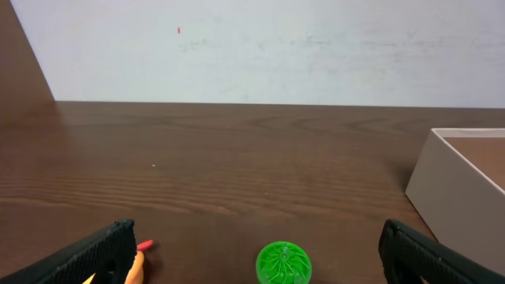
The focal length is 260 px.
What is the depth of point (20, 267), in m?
0.26
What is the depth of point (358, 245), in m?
0.28
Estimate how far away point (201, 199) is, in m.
0.34
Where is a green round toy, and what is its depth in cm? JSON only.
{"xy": [282, 261], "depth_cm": 23.6}
